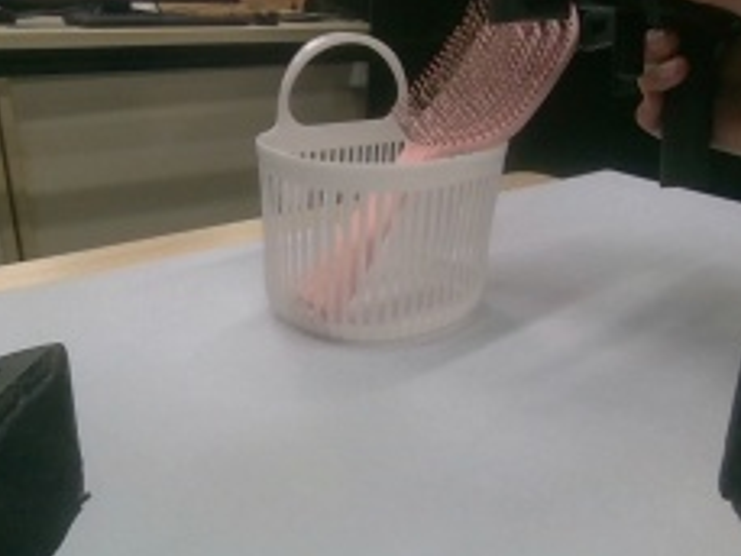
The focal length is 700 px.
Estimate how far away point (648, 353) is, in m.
0.36
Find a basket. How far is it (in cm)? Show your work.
Location: (373, 221)
Endpoints: (263, 185), (496, 185)
Size in the image = 496 - 263 = 233 px
Actual size ≈ 11.6 cm
Depth = focal length × actual size / size in the image = 700 × 11.6 / 233 = 34.8 cm
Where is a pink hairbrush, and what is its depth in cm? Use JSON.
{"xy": [480, 92], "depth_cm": 35.9}
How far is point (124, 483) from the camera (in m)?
0.26
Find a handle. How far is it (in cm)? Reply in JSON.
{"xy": [331, 40], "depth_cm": 36.3}
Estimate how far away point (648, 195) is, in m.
0.62
